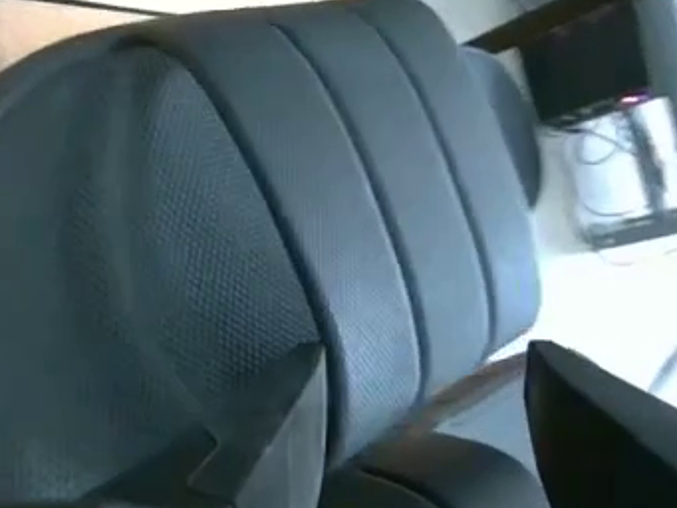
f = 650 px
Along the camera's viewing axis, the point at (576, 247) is 279.5 cm out.
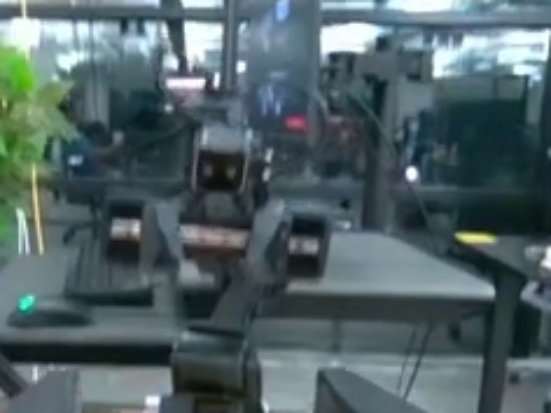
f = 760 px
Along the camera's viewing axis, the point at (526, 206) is 399.4 cm out.
